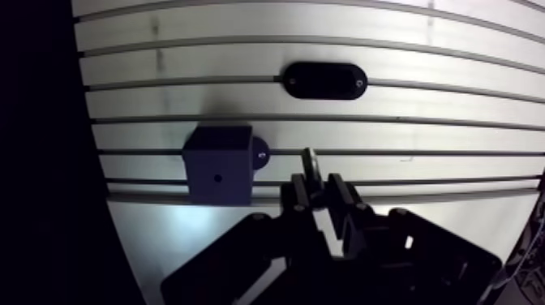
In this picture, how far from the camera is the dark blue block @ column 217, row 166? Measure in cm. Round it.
~35 centimetres.
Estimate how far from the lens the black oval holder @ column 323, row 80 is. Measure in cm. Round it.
~36 centimetres.
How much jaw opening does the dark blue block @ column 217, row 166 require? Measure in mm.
~76 millimetres.
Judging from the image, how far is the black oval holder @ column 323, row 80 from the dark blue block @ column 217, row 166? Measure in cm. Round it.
~16 centimetres.
